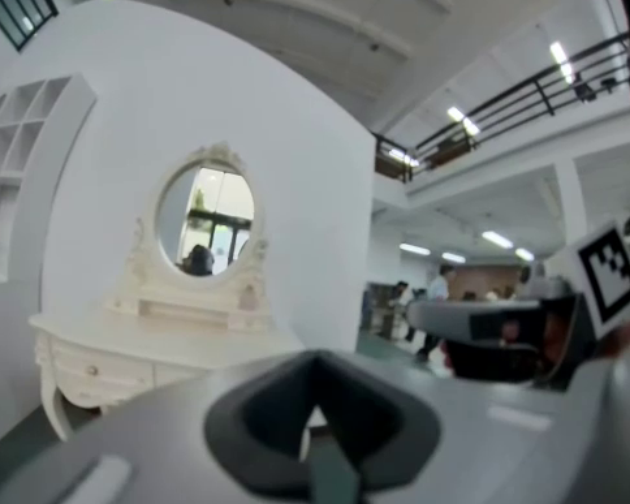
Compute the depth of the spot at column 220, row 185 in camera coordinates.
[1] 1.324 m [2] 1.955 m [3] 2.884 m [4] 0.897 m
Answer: 4
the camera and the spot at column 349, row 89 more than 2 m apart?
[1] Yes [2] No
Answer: 1
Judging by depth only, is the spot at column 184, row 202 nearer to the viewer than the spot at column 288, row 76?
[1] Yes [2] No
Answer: 1
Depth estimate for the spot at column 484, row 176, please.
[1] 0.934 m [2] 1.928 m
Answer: 2
